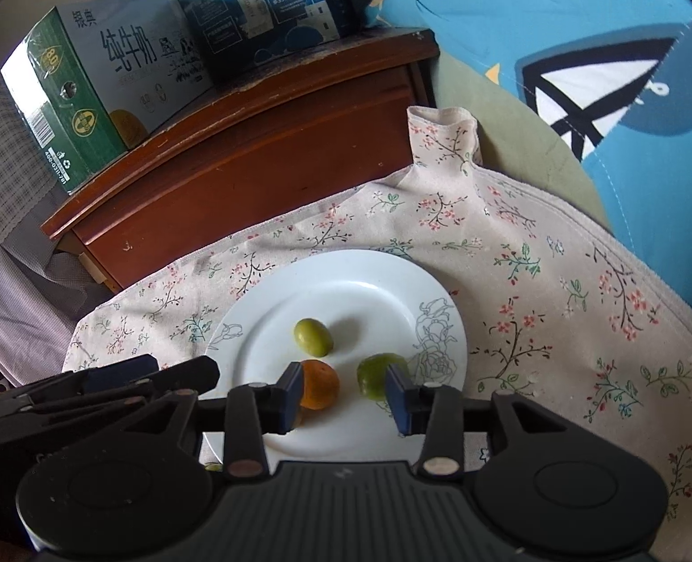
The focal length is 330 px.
Please identify which of the spot at (x=332, y=415) and the spot at (x=584, y=130) is nearest the camera.
Answer:
Going with the spot at (x=584, y=130).
Please identify which of the spot at (x=276, y=318) and the spot at (x=92, y=293) is nearest the camera.
Answer:
Going with the spot at (x=276, y=318).
Please identify which of the spot at (x=583, y=191) and the spot at (x=394, y=35) is nearest the camera.
Answer:
Going with the spot at (x=583, y=191).
Can you estimate how far the spot at (x=394, y=35) is from the spot at (x=583, y=191)? Measure in cm.
Answer:
~22.1 centimeters
